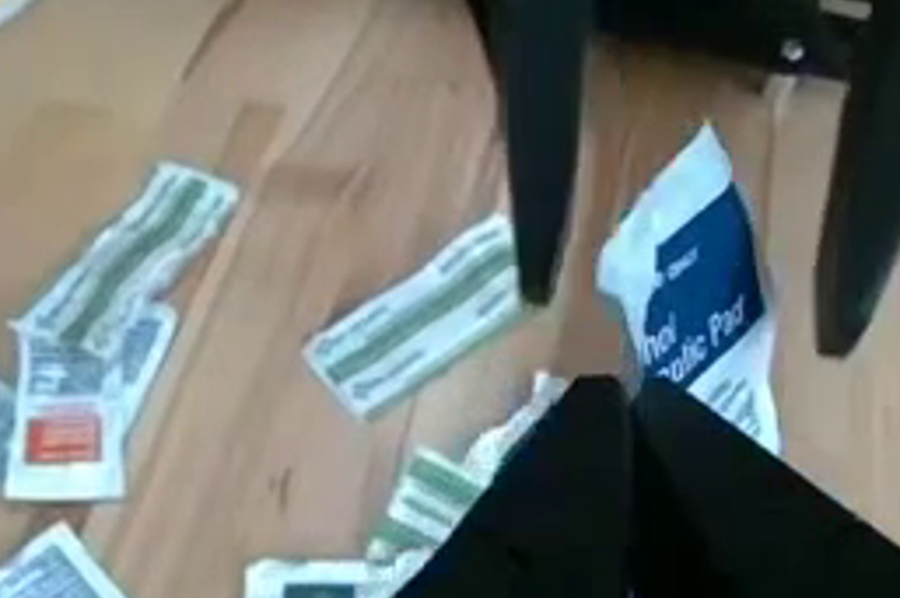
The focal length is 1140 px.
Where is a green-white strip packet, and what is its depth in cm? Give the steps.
Position in the image: (432, 316)
Endpoints: (402, 283), (453, 359)
Apparent size = sqrt((453 - 402)**2 + (359 - 283)**2) = 92 px
Real size ~ 3.2 cm
Distance = focal length * real size / apparent size = 1140 * 3.2 / 92 = 39.7 cm
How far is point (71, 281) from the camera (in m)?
0.371
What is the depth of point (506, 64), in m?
0.144
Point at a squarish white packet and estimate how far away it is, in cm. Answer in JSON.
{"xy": [684, 271], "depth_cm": 13.7}
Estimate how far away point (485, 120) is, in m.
0.436
